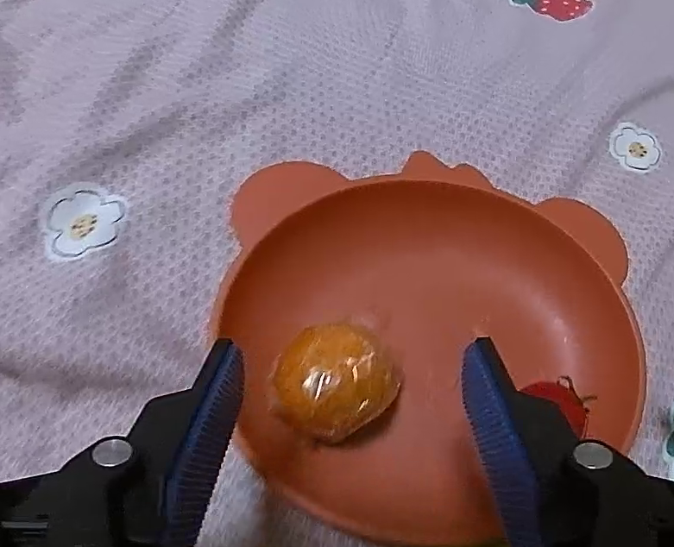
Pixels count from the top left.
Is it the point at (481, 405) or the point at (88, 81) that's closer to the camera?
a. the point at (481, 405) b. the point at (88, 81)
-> a
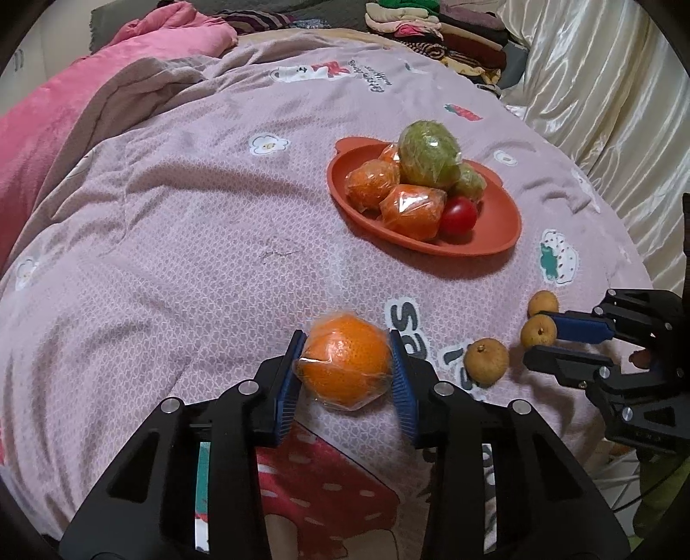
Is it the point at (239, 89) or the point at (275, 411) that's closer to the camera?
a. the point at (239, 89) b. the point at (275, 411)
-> b
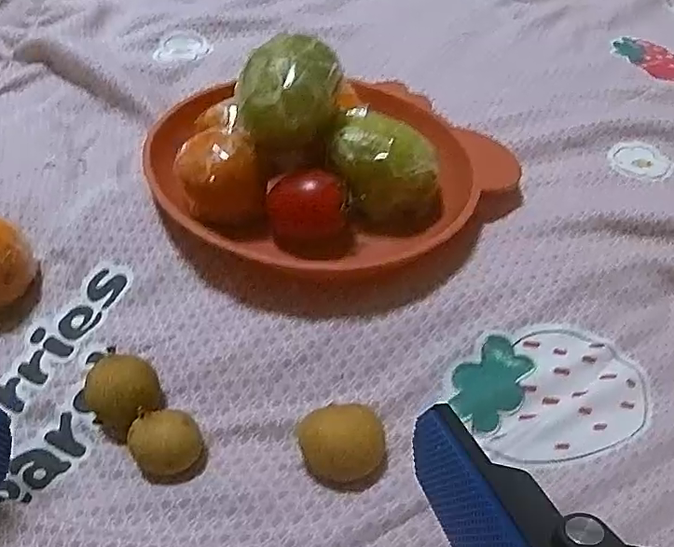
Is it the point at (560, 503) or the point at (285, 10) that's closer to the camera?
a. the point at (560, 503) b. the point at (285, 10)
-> a
